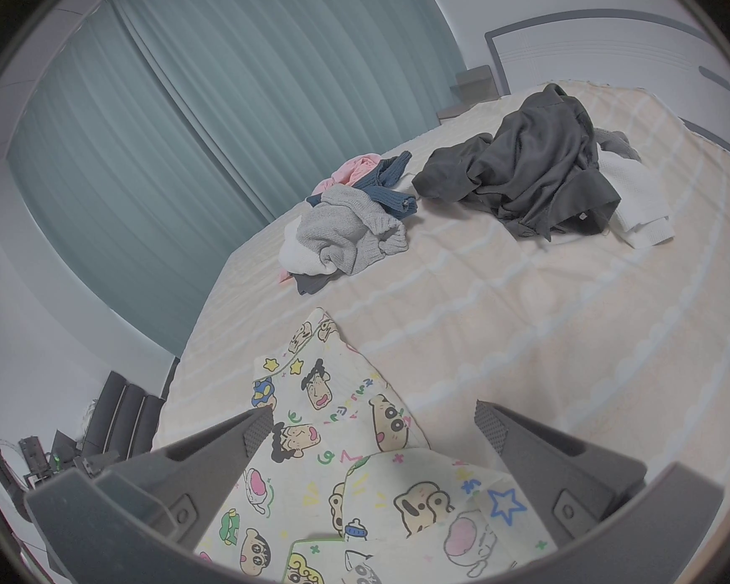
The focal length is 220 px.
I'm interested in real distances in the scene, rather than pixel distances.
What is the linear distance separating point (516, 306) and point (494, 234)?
0.389 feet

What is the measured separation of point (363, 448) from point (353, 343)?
0.122 meters

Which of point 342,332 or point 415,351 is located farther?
point 342,332

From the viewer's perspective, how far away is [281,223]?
0.964m

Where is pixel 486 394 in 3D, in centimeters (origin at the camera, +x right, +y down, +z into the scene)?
(9.9, 8.3, 15.1)

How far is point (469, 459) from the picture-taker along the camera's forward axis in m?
0.125

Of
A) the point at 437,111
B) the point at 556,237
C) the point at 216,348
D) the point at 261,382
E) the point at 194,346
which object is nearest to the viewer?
the point at 556,237

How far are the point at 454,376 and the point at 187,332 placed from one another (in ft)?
7.324

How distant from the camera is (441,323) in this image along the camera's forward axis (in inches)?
8.67

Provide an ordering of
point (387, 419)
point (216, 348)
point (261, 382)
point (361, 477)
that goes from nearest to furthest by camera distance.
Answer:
point (361, 477)
point (387, 419)
point (261, 382)
point (216, 348)

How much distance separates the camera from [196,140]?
0.920 m

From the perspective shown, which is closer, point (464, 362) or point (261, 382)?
point (464, 362)

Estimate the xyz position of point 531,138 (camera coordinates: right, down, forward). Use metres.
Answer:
(0.182, -0.171, 0.172)

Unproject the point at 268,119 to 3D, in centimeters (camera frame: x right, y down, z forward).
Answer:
(-56.0, -100.2, 99.9)

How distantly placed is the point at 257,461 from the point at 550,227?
17.56 inches

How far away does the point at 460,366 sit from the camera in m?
0.179

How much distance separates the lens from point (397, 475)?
12.9 cm

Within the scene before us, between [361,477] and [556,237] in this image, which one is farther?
[556,237]

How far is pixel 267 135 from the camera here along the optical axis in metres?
1.053

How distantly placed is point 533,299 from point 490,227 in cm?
13.3

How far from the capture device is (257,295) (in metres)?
0.519

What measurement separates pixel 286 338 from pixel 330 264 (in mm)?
142

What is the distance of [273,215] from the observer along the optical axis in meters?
1.317
